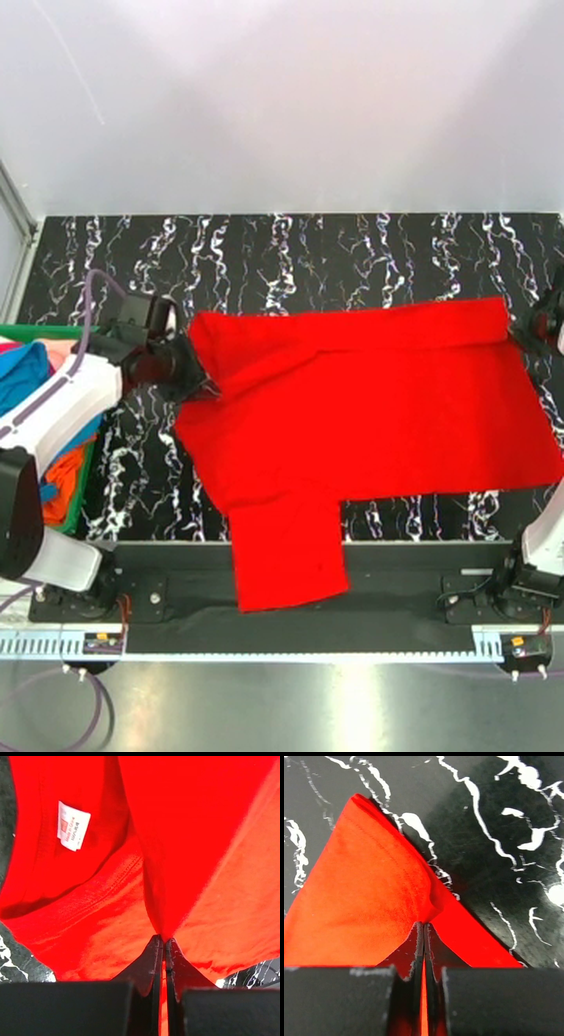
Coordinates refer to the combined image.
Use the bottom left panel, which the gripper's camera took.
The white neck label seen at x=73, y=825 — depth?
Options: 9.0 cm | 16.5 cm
16.5 cm
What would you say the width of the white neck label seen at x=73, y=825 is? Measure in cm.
1.9 cm.
